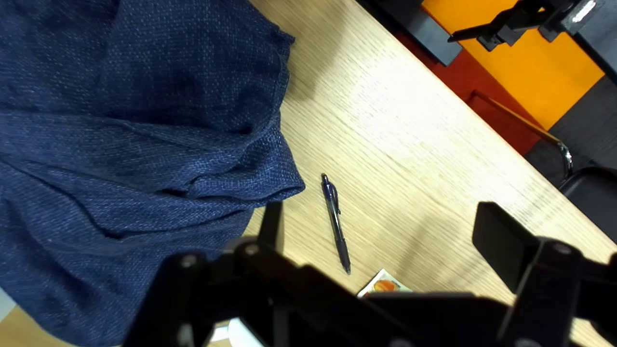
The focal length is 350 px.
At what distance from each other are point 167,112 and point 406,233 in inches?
12.30

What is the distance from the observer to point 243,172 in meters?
0.336

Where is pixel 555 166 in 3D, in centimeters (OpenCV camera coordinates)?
(84.9, -2.6, 123.3)

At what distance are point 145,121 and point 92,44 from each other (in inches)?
2.88

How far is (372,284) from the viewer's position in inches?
18.61

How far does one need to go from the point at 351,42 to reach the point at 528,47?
0.964 meters

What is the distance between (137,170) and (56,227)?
12.8 cm

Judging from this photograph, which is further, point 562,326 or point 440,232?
point 440,232

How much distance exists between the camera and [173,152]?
0.304 metres

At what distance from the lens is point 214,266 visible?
0.114 m

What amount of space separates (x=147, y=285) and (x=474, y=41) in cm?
108.3

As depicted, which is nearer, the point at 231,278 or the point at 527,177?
the point at 231,278

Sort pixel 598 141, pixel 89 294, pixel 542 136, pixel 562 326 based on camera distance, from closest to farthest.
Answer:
pixel 562 326 < pixel 89 294 < pixel 542 136 < pixel 598 141

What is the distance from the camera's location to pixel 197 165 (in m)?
0.309

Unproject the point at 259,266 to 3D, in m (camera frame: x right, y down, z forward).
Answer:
(-0.015, 0.028, 0.106)

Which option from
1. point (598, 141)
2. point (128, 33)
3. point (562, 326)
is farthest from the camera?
point (598, 141)

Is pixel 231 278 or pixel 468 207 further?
pixel 468 207

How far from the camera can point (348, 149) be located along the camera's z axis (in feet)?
1.349

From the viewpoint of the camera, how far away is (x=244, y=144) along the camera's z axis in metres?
0.302

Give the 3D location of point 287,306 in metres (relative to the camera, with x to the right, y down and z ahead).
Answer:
(-0.006, 0.034, 0.091)

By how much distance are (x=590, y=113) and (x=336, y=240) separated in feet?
3.703

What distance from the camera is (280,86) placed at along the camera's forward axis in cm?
32.3

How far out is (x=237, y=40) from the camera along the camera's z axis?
0.297 metres
